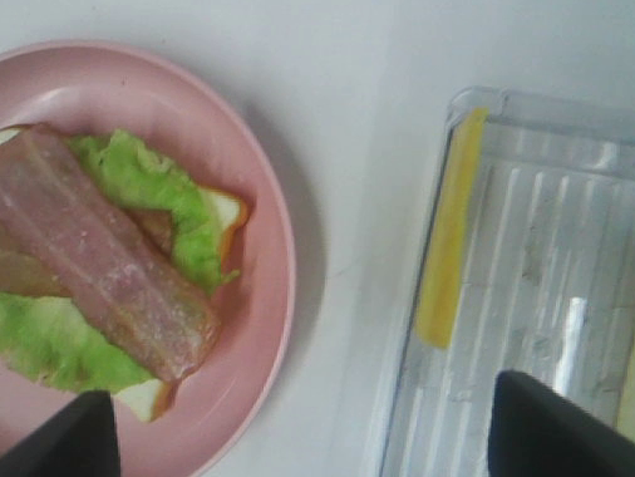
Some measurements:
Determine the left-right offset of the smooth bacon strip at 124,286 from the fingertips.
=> left: 6.9 centimetres
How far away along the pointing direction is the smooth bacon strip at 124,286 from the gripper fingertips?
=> 15.0 centimetres
